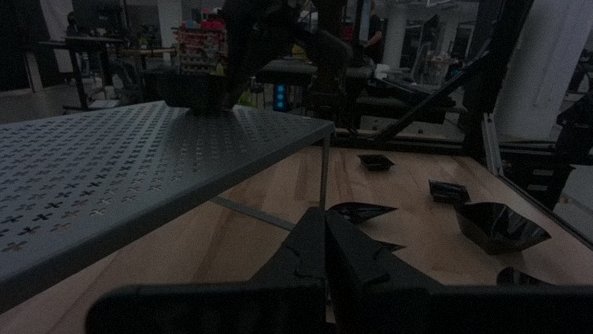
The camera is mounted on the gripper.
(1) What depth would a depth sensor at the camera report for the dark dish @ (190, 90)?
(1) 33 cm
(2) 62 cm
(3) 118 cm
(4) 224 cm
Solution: (1) 33 cm
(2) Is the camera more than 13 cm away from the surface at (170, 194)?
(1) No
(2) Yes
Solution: (2) Yes
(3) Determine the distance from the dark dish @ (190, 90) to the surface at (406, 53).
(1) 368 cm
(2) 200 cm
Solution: (1) 368 cm
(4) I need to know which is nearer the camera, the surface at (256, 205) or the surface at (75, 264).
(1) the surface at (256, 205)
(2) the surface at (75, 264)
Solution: (2) the surface at (75, 264)
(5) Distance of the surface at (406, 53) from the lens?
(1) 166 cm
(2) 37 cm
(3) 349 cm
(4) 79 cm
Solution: (3) 349 cm
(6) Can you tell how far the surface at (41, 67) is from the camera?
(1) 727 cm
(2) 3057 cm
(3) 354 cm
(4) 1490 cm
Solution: (3) 354 cm
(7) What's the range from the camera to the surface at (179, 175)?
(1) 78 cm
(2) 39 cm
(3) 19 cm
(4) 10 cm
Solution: (3) 19 cm
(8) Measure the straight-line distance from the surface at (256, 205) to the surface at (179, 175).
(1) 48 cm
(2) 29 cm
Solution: (2) 29 cm
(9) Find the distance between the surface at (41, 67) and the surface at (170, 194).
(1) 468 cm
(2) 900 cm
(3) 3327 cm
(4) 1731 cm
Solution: (1) 468 cm
